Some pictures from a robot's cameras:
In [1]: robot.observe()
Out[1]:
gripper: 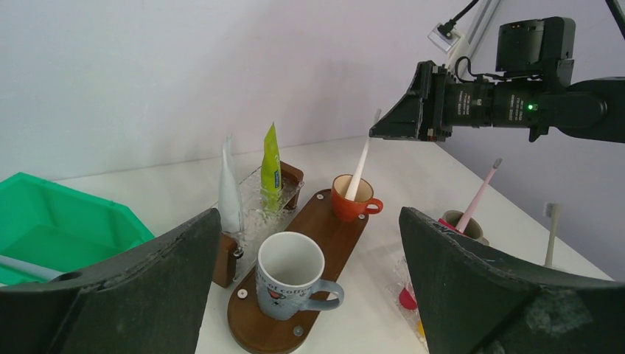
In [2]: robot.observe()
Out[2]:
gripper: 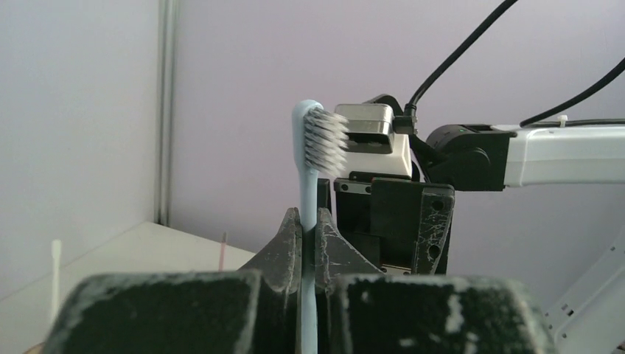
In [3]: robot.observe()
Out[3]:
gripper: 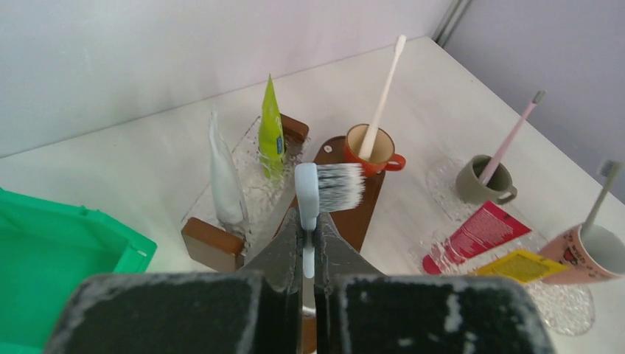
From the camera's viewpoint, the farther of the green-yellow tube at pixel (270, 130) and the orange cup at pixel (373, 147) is the orange cup.
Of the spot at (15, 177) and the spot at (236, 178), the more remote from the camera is the spot at (15, 177).
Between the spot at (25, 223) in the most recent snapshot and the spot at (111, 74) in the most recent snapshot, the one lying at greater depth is the spot at (111, 74) in the most recent snapshot.
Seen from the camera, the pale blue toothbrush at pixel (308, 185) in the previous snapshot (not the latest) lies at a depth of 4.2 inches.
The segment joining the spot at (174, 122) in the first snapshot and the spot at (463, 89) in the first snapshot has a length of 17.1 inches.
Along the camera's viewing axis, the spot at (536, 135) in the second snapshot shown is 11.5 inches out.
